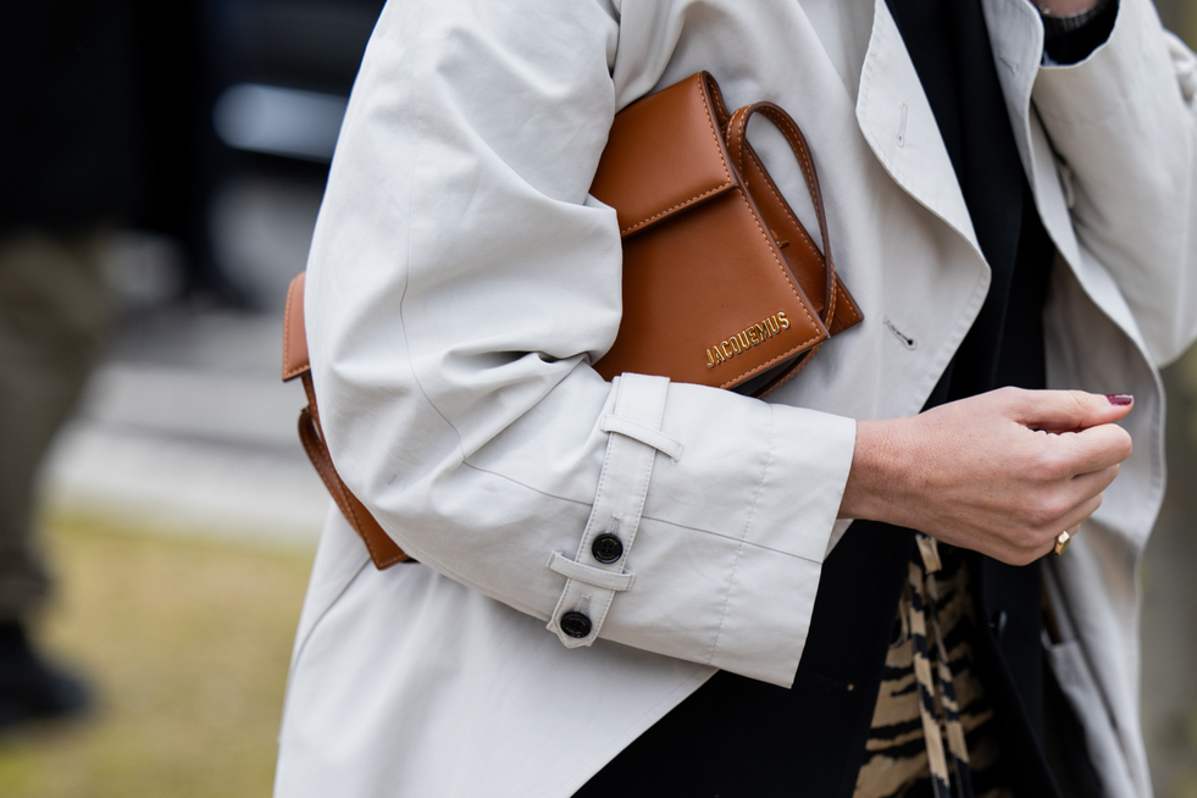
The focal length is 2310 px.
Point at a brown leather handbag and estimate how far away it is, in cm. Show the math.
Pixel: (676, 266)
Edge pixels: (316, 467), (818, 186)
Span in the image = sqrt((818 - 316)^2 + (467 - 186)^2) = 575 px
Actual span ≈ 26.9 cm
Distance = focal length * actual span / span in the image = 2310 * 26.9 / 575 = 108.1 cm
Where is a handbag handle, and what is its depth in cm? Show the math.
Pixel: (815, 201)
Edge pixels: (763, 101), (815, 355)
Span in the image = sqrt((815 - 763)^2 + (355 - 101)^2) = 259 px
Actual span ≈ 12.1 cm
Distance = focal length * actual span / span in the image = 2310 * 12.1 / 259 = 107.9 cm
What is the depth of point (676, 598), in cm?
105.5
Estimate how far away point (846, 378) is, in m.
1.10
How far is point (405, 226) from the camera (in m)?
1.03
